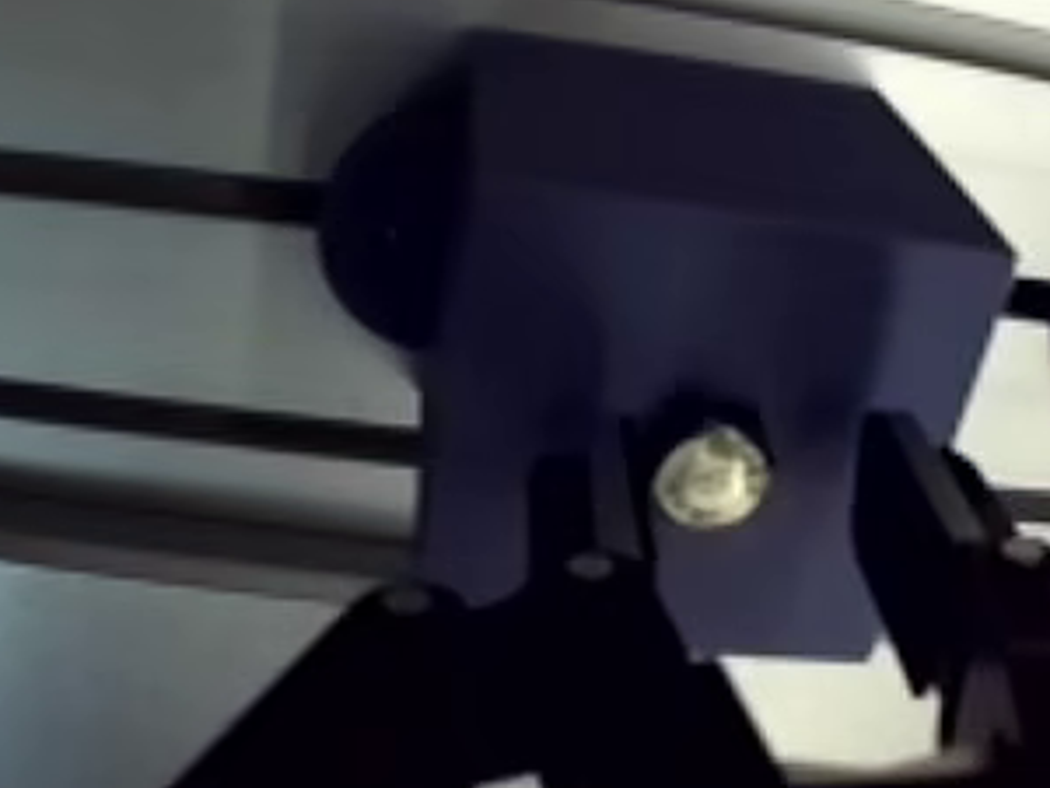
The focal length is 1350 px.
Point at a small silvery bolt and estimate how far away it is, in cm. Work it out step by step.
Location: (715, 467)
Endpoints: (674, 519), (751, 442)
Span in pixels = sqrt((751 - 674)**2 + (519 - 442)**2) = 109 px
Actual span ~ 1.5 cm
Distance from the camera = focal length * actual span / span in pixels = 1350 * 1.5 / 109 = 18.6 cm
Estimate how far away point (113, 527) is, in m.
0.274
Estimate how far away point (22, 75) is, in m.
0.228
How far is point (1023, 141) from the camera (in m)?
0.243
